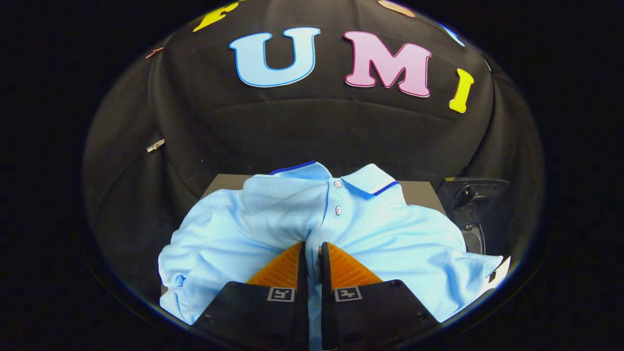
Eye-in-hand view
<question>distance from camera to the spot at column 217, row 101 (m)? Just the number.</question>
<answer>0.500</answer>
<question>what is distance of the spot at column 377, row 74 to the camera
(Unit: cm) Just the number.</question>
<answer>43.8</answer>
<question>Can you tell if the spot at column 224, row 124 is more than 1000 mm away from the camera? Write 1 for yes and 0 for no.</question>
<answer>0</answer>
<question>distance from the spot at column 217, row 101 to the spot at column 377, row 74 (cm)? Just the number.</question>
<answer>67.7</answer>
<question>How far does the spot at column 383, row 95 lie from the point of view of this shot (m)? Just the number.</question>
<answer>0.498</answer>
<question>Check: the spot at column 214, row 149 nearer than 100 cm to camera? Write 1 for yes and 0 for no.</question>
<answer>1</answer>
